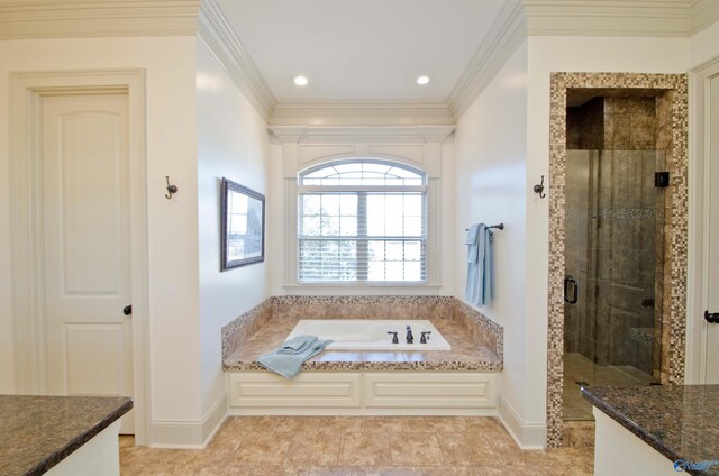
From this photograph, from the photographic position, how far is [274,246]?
12.3 ft

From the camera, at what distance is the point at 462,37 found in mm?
2455

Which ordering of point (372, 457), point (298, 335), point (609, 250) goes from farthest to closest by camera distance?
1. point (298, 335)
2. point (609, 250)
3. point (372, 457)

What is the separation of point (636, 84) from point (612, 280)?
52.0 inches

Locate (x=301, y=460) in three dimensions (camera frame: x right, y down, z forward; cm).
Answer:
(-35, 134, 204)

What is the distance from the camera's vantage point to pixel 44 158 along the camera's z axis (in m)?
2.22

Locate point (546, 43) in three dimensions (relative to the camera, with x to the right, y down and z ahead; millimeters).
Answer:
(1142, -1190, 2082)

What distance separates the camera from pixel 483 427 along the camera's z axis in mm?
2387

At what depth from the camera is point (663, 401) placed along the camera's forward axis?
3.47ft

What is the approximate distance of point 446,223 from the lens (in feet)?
12.3

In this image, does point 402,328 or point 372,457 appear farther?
point 402,328

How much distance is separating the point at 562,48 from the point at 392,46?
3.72ft

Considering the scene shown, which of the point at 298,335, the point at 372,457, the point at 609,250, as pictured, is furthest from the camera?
the point at 298,335

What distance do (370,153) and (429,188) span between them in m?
0.76

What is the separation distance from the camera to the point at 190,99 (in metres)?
2.11

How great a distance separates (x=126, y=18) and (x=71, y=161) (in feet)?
3.19

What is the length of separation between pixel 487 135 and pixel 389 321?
203 centimetres

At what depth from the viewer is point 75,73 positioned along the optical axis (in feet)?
7.00

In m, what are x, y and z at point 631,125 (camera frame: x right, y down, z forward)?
(1.90, -0.79, 2.38)

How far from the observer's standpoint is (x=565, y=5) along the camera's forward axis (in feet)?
6.73

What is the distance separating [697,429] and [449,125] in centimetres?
321

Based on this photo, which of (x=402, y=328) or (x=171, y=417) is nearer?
(x=171, y=417)
